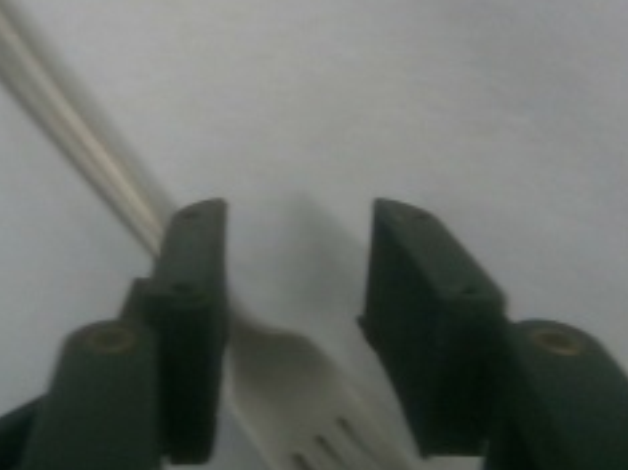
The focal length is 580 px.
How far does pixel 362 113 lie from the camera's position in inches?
5.03

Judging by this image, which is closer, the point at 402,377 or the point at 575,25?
the point at 402,377

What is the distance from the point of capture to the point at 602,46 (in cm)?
13.2

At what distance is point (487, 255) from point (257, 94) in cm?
6.1

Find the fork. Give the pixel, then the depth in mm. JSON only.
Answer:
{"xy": [81, 145], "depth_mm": 122}

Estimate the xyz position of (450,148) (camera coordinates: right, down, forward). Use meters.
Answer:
(0.029, -0.019, 0.130)

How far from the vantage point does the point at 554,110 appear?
0.13m

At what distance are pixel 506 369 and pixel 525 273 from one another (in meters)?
0.07

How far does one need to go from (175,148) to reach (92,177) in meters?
0.02

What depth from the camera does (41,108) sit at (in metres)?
0.12

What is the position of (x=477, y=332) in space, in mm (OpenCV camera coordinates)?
(20, 12, 74)

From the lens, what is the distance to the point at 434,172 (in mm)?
130

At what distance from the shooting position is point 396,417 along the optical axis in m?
0.11

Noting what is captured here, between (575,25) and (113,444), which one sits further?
(575,25)

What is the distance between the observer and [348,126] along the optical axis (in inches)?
5.02

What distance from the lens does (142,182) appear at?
12.4 centimetres

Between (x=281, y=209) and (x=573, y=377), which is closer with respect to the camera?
(x=573, y=377)
